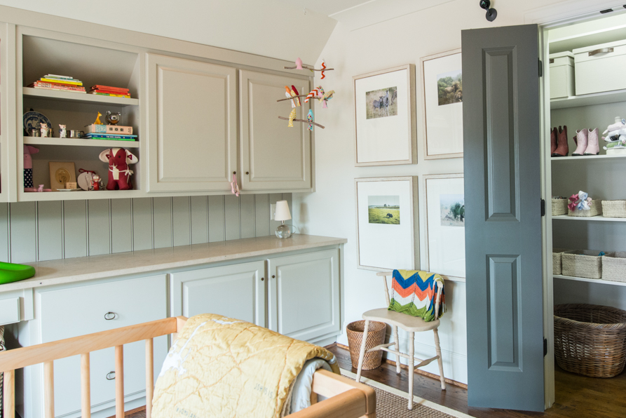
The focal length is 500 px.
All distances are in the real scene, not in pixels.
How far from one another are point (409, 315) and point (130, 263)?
1582 mm

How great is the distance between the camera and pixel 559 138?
10.3ft

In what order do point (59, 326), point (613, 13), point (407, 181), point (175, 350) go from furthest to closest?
point (407, 181)
point (59, 326)
point (613, 13)
point (175, 350)

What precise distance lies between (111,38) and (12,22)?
45 cm

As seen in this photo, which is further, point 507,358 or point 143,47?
point 143,47

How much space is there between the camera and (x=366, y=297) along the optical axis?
3584 millimetres

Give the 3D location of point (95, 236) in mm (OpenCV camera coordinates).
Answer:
(-1294, 156, 3344)

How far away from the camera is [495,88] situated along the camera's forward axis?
2.49 meters

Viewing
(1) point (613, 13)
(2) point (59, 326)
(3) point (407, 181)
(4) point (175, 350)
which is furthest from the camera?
(3) point (407, 181)

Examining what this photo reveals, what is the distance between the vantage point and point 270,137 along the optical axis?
3.67m

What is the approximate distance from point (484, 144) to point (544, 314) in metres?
0.95

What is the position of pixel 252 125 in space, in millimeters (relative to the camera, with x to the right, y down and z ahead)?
(-402, -582, 3573)

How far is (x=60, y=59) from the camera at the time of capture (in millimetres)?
3023

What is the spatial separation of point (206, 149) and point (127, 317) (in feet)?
3.65

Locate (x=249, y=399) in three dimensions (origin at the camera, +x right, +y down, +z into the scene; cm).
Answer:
(-14, 44, 124)

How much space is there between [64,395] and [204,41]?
2.10 meters

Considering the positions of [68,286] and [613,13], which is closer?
[613,13]

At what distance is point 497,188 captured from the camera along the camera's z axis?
2.51m

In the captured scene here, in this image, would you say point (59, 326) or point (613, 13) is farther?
point (59, 326)

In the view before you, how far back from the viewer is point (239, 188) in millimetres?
3542

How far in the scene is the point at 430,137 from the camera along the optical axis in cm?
300

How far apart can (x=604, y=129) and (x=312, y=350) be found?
2.90 m

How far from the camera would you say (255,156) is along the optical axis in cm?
360
